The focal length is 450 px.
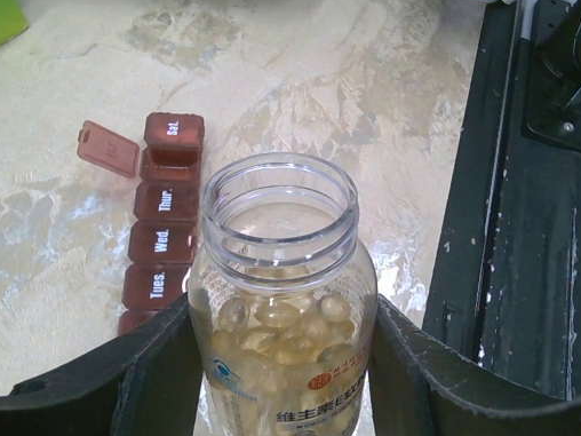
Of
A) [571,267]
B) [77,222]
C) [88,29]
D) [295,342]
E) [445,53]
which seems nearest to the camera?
[295,342]

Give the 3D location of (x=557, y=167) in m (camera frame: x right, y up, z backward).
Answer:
(0.227, 0.043, -0.367)

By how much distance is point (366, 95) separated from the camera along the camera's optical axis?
383 millimetres

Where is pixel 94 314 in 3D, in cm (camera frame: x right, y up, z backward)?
(-12.0, -5.9, -27.5)

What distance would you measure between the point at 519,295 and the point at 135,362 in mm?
299

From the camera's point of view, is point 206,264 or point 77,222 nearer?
point 206,264

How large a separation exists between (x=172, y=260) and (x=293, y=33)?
24.5 cm

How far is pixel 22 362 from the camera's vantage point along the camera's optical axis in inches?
10.17

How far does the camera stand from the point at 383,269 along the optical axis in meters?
0.31

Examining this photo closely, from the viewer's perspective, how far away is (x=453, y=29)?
0.44 metres

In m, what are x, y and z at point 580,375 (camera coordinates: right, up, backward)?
(0.194, -0.106, -0.284)

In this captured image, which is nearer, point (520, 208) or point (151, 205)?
point (151, 205)

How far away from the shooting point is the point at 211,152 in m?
0.34

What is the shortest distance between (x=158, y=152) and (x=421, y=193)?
19.7 cm

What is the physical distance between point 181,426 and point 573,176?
1.241ft

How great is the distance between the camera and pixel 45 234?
29.4cm

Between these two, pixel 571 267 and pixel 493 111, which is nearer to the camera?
pixel 571 267

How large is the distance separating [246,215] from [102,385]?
0.173 ft

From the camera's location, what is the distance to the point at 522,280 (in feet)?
1.04

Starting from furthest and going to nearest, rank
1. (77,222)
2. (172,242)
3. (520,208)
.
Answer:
(520,208) > (77,222) > (172,242)

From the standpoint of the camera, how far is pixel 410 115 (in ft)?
1.25

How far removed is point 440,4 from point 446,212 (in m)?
0.24

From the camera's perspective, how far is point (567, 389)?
10.99 inches
